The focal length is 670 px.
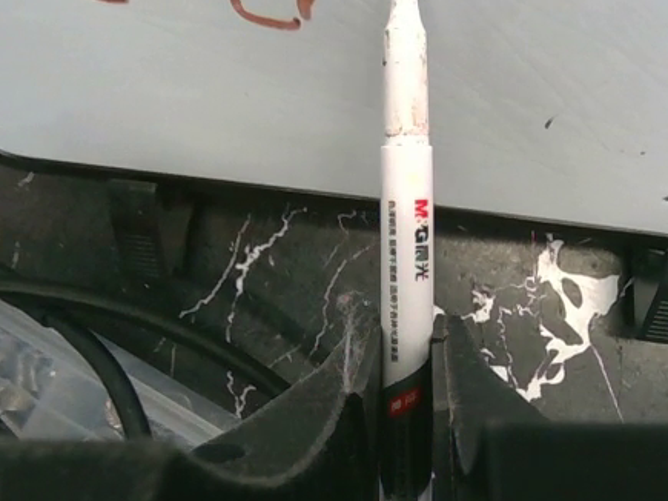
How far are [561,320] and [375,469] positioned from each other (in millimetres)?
104

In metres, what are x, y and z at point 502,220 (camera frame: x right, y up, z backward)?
(0.054, 0.009, -0.206)

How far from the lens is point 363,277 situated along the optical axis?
0.212 meters

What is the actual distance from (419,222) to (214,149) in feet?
0.257

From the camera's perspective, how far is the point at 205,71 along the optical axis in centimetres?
16.2

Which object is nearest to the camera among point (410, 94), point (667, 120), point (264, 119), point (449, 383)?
point (449, 383)

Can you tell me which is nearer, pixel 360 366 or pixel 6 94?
pixel 360 366

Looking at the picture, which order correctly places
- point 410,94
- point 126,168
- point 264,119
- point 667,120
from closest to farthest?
point 410,94
point 667,120
point 264,119
point 126,168

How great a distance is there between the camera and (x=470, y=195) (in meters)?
0.177

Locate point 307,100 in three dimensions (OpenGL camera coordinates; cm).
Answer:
(-0.6, 3.6, -16.3)

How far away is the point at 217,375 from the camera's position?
0.217 m

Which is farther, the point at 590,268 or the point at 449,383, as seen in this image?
the point at 590,268

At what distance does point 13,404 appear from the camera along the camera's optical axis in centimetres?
17.9

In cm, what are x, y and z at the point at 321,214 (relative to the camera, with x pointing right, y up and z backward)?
(-0.3, 1.1, -21.6)

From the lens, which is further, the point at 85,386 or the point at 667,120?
the point at 85,386

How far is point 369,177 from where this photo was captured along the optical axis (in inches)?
7.09

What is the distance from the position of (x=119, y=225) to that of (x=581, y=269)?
136 millimetres

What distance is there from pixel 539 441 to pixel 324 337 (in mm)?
182

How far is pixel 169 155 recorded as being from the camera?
186mm

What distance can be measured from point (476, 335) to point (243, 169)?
0.282 feet

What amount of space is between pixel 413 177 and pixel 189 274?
0.392 ft

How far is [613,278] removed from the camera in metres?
0.198

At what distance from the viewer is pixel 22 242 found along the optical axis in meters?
0.233
